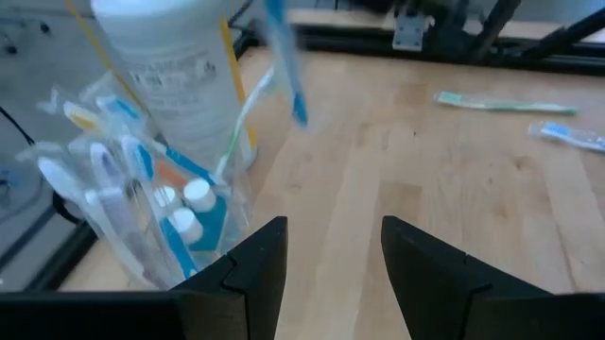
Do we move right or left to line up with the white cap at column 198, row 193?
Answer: Left, that's it.
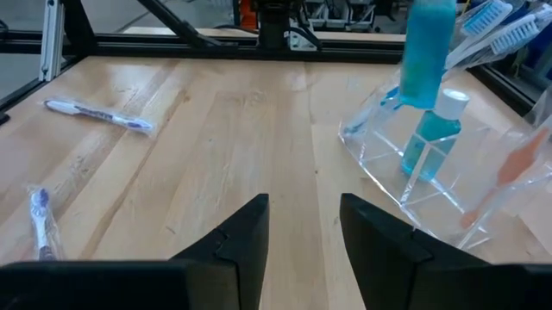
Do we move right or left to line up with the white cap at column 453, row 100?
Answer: Right, that's it.
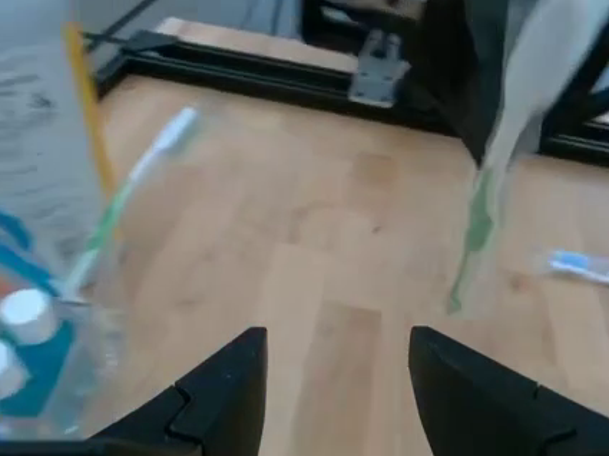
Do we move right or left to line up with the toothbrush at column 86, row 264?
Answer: Left, that's it.
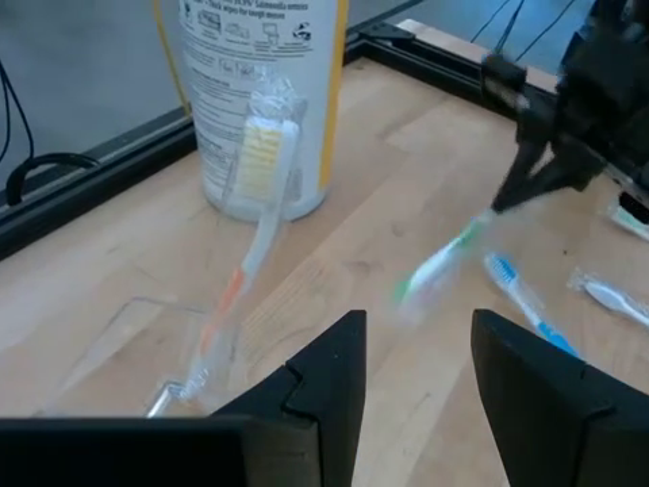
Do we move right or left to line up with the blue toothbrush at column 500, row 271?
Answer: Right, that's it.
